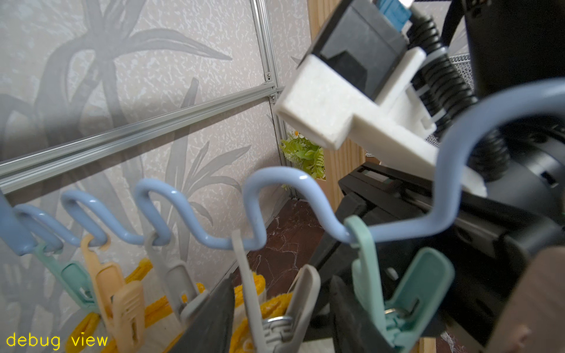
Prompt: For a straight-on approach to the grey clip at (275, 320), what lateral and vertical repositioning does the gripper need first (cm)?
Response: It needs 0.3 centimeters to the left and 1.3 centimeters down.

